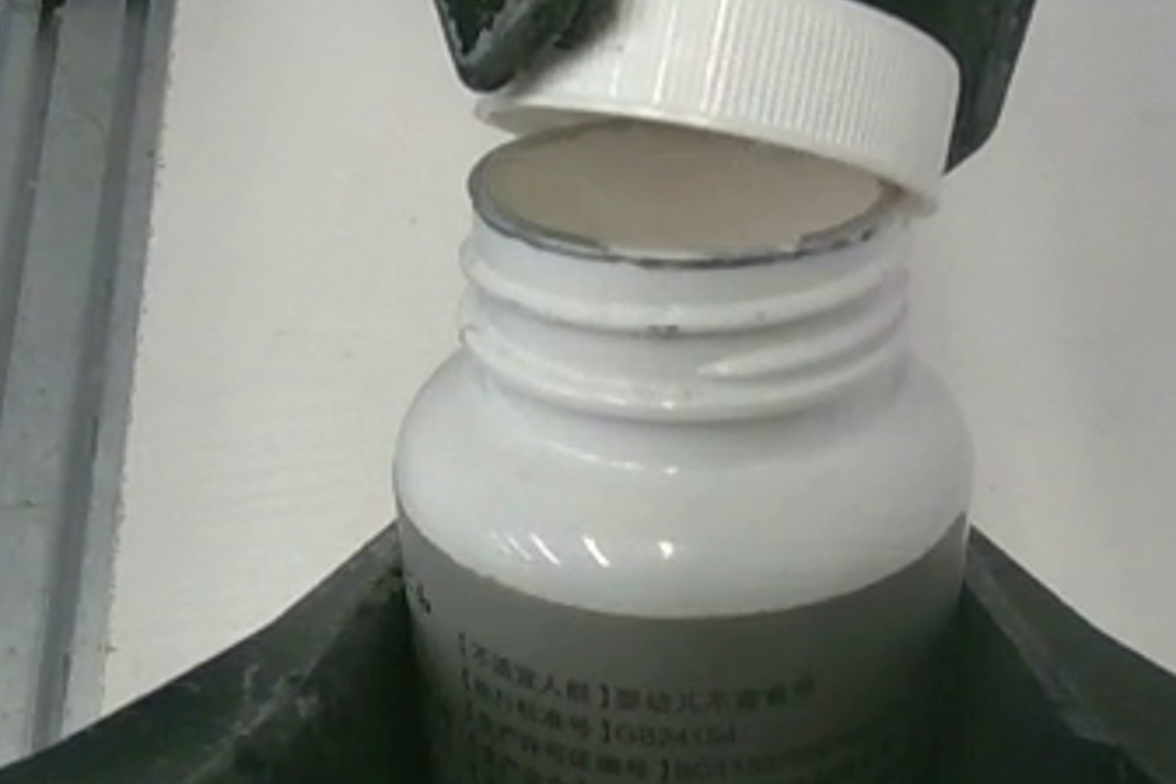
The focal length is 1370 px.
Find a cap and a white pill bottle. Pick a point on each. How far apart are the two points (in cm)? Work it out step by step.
Cap: pixel (778, 64), depth: about 9.8 cm
White pill bottle: pixel (684, 460), depth: about 10.1 cm
Difference in the image plane: about 2.9 cm
Depth difference = 10.1 - 9.8 = 0.3 cm
Straight-line distance = sqrt(difference in the image plane^2 + depth difference^2) = sqrt(2.9^2 + 0.3^2) = 2.9 cm
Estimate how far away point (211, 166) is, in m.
0.421
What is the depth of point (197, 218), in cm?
41.4
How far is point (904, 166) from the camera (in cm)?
10.4
